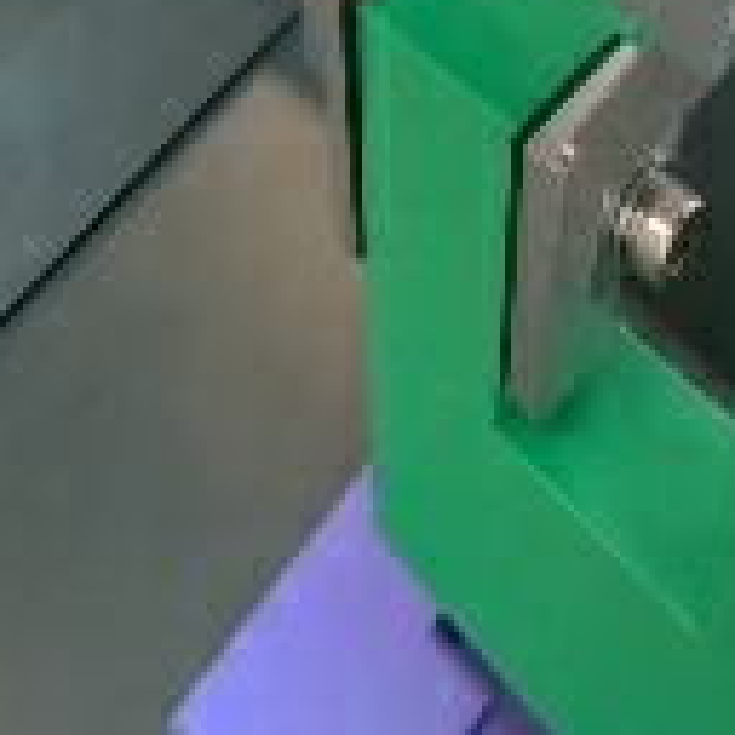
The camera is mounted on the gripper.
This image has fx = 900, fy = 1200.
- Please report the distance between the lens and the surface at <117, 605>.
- about 46.2 cm
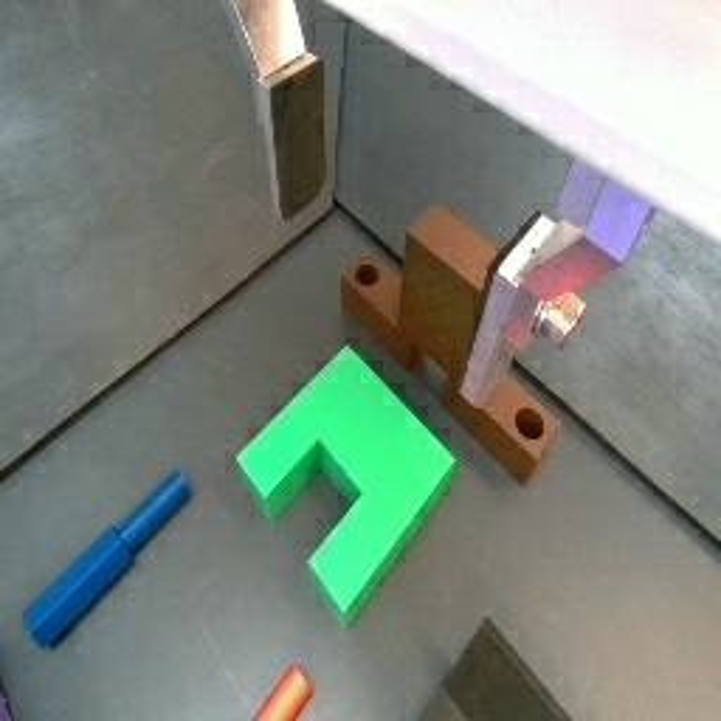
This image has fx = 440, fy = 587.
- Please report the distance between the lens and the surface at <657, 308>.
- about 29.8 cm
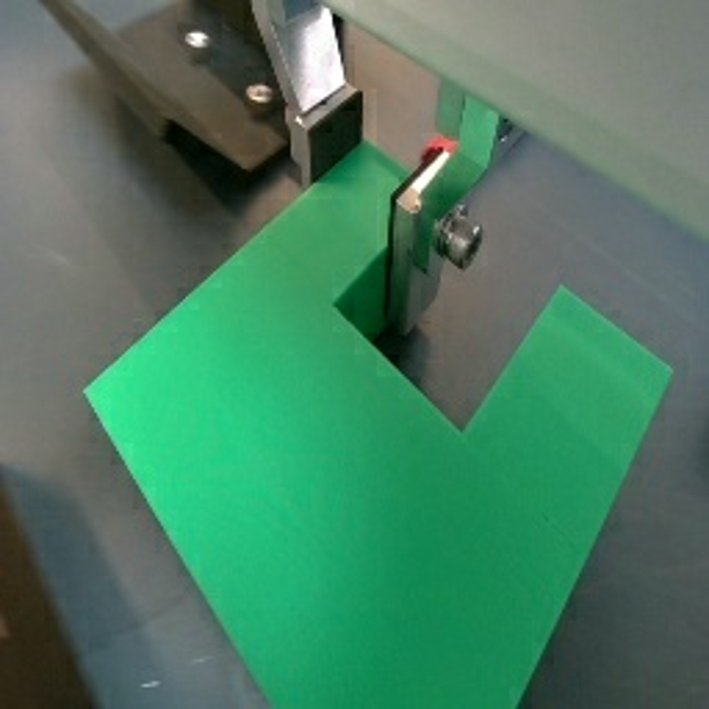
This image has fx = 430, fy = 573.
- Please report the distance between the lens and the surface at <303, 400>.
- about 10.2 cm
